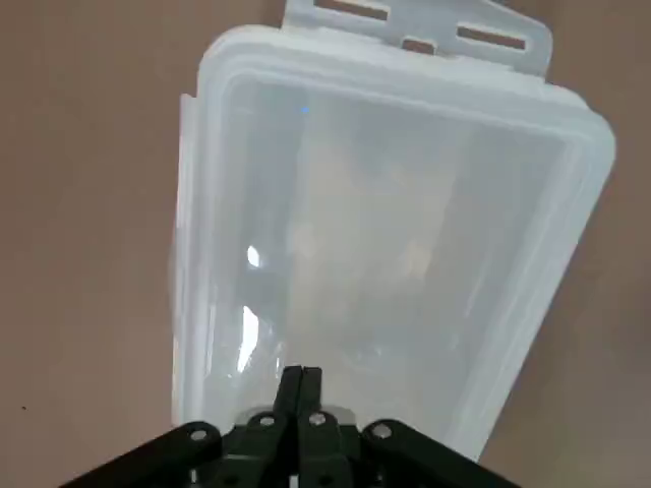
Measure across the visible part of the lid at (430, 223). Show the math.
Real size ≈ 16.5 cm
Edges: (179, 195), (577, 240)
Apparent size = √((577 − 179)² + (240 − 195)²) = 401 px
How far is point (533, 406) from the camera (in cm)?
34.2
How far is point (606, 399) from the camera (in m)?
0.338
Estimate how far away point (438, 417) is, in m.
0.291
